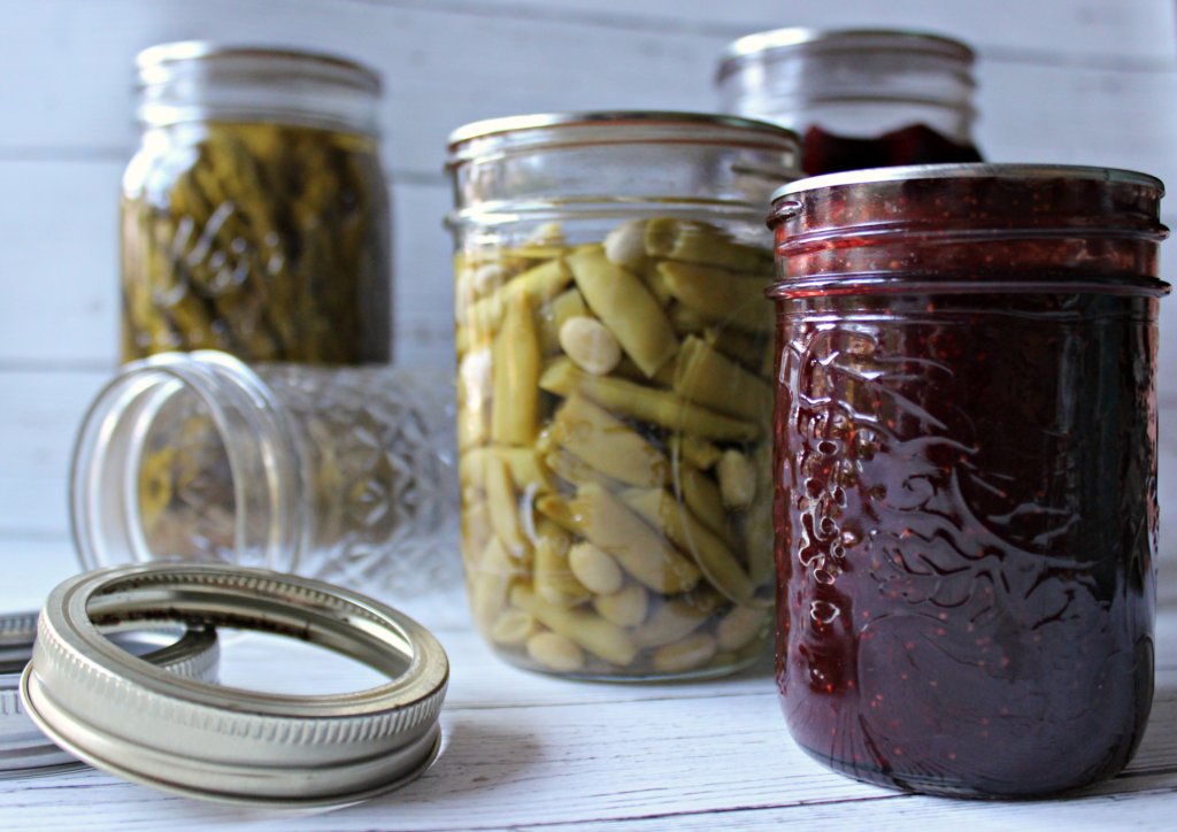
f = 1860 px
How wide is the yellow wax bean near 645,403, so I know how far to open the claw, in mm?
8 mm
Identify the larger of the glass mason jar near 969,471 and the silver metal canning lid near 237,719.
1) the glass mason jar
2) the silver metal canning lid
1) the glass mason jar
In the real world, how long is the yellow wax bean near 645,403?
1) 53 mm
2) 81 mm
1) 53 mm
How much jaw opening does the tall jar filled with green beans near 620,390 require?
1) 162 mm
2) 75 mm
2) 75 mm
